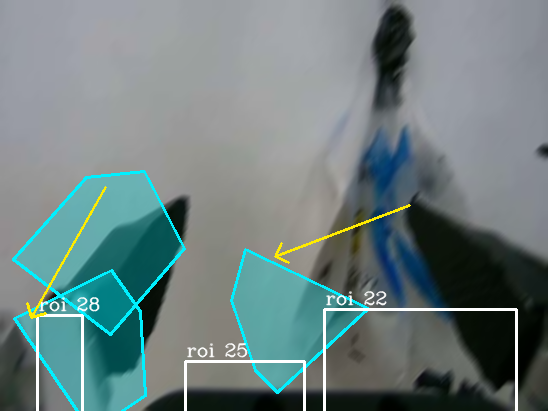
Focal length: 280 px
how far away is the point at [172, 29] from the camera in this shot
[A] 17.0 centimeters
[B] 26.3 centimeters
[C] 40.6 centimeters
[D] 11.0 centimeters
C
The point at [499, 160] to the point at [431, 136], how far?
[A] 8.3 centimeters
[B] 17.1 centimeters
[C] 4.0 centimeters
B
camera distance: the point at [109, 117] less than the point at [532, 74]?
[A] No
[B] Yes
B
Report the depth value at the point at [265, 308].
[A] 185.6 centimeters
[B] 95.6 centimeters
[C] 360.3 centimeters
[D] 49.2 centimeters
D
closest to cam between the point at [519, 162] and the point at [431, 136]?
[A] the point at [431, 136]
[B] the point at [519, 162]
A
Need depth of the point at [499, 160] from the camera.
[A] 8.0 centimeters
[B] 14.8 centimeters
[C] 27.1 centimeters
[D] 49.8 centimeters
D
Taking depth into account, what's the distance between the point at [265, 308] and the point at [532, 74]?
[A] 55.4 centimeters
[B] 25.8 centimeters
A
